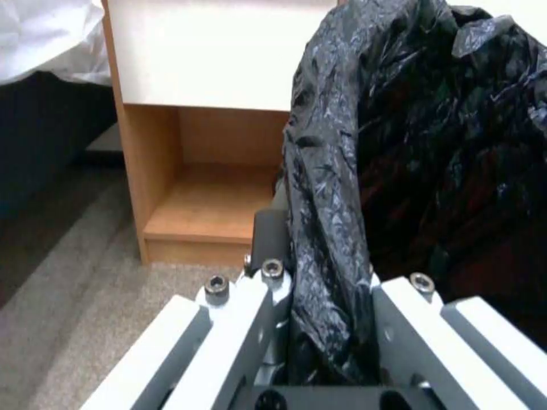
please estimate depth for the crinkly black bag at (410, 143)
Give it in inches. Roughly 7.1 inches.
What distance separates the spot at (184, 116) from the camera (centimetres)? 81.2 centimetres from the camera.
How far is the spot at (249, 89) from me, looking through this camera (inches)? About 19.0 inches from the camera.
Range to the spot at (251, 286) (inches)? Roughly 3.5 inches from the viewpoint.
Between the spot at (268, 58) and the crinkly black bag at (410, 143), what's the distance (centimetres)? It comes to 33.7 centimetres.
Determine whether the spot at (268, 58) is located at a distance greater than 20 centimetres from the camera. Yes.
